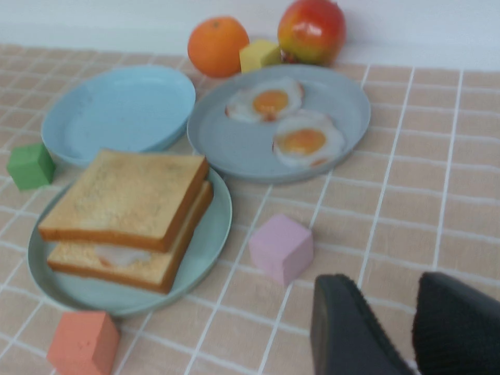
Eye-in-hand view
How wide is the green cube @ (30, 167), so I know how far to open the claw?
Approximately 0.048 meters
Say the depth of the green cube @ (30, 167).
Approximately 0.495 meters
